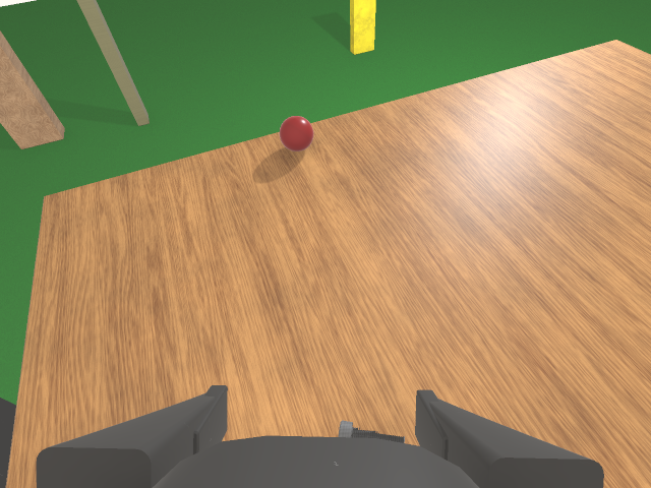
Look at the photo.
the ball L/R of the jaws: left
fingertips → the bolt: 0.133 meters
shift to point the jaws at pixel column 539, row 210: right 0.209 meters / up 0.078 meters
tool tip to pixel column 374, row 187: 0.305 meters
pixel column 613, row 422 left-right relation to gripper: right
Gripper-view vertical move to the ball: up
